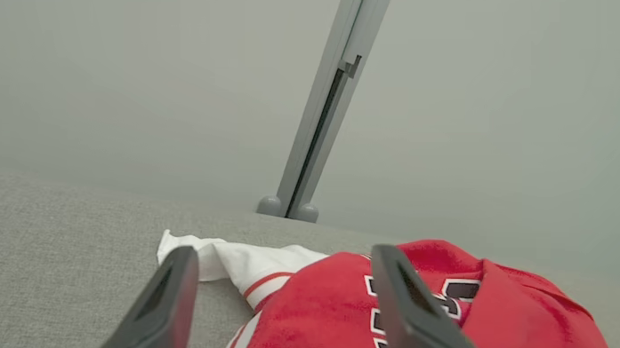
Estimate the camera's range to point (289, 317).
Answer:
around 189 millimetres
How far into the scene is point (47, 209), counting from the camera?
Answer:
around 317 millimetres
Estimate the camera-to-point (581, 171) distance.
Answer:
around 879 millimetres
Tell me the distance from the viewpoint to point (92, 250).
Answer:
around 282 millimetres
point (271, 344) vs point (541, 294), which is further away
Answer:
point (541, 294)
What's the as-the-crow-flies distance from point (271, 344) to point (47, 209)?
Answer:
around 232 millimetres
